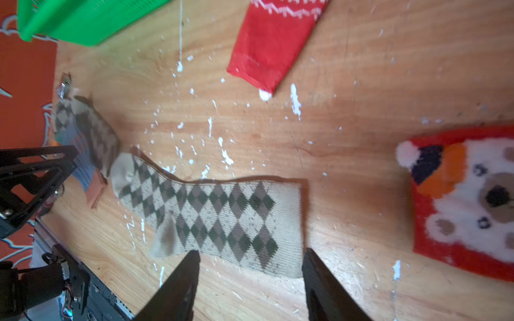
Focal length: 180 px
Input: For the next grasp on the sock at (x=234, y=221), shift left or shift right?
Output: left
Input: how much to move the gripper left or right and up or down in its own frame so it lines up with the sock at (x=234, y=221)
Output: left: 1.9 centimeters; down: 5.2 centimeters
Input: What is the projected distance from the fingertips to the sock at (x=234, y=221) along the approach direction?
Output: roughly 7.7 centimeters
